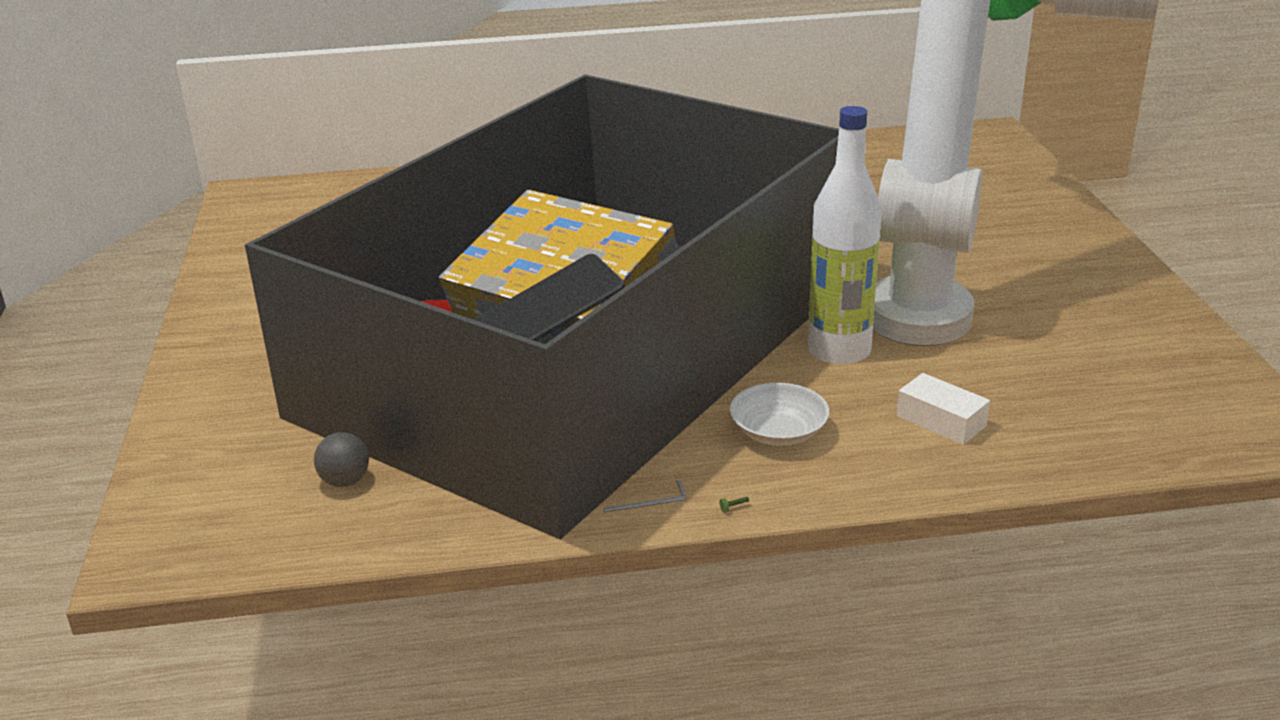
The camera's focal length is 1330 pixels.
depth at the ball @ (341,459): 1.36 m
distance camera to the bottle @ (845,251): 1.50 m
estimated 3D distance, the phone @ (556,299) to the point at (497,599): 1.30 m
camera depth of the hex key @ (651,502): 1.36 m
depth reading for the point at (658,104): 1.76 m
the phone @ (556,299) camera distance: 1.37 m
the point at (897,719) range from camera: 2.26 m
